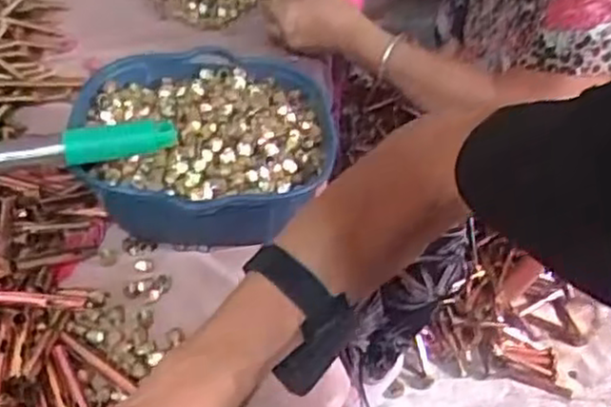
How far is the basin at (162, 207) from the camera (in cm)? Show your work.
Edges: (67, 127), (336, 127)
Physical size: about 24.8 cm
Size in pixels = 336 - 67 = 269 px
Focal length: about 740 px
Depth = focal length * physical size / size in pixels = 740 * 24.8 / 269 = 68.2 cm
